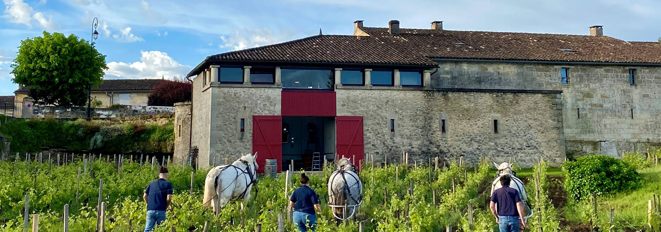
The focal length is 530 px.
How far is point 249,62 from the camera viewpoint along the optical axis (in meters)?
19.6

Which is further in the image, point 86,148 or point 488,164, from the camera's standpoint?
point 86,148

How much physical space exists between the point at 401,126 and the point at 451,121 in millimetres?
2164

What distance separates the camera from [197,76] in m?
23.1

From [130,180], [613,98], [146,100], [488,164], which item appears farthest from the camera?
[146,100]

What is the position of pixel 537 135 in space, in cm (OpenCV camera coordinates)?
(866, 81, 2216)

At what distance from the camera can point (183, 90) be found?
1554 inches

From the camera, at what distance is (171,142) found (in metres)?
25.1

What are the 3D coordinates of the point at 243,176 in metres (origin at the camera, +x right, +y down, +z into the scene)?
(-1.90, 1.32, 11.52)

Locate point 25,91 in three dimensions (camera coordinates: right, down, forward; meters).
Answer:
(-27.78, -2.22, 48.28)

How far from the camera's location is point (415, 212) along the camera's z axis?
9.12 m

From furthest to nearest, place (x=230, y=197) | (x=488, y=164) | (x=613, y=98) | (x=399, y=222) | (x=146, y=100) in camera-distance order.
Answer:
1. (x=146, y=100)
2. (x=613, y=98)
3. (x=488, y=164)
4. (x=230, y=197)
5. (x=399, y=222)

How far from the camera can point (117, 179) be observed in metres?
14.9

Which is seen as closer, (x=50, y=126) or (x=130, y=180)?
(x=130, y=180)

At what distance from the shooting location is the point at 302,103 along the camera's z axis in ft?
67.1

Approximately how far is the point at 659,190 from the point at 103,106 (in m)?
42.0

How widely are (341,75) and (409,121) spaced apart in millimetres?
3284

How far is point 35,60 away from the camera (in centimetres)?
3048

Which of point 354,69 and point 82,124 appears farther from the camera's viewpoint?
point 82,124

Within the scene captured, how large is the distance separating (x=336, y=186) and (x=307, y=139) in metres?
14.0

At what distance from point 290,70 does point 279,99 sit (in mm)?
1254

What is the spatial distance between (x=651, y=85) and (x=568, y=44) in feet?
13.6

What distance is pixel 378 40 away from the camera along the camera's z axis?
80.9 feet
